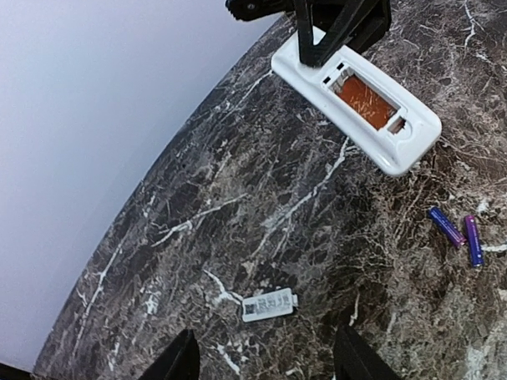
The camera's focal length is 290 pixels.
> Are my finger tips less than 0.4 metres off from the purple battery at [437, 215]?
Yep.
> How much does the wrist need to advance for the fingertips to be even with the small white rectangle at [277, 303], in meters? No need to be exact. Digits only.
0.12
> What direction, left or right, puts the gripper in line with the small white rectangle at [277, 303]?
right
